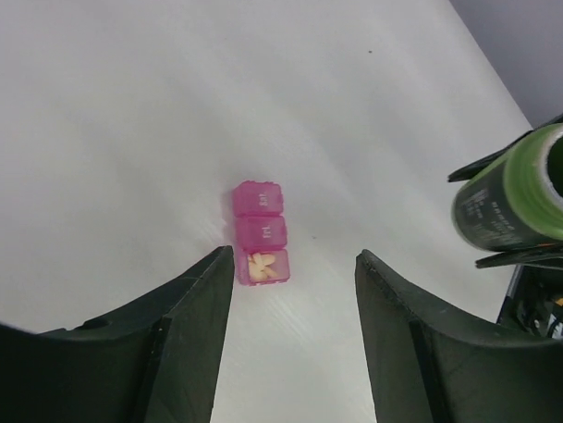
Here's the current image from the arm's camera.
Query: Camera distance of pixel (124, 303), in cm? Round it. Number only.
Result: 26
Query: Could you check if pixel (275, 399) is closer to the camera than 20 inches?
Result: Yes
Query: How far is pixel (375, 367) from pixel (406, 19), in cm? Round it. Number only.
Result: 54
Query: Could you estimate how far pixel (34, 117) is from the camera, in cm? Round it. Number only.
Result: 26
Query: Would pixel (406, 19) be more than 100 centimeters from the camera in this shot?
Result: No
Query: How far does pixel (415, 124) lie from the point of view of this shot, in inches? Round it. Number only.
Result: 18
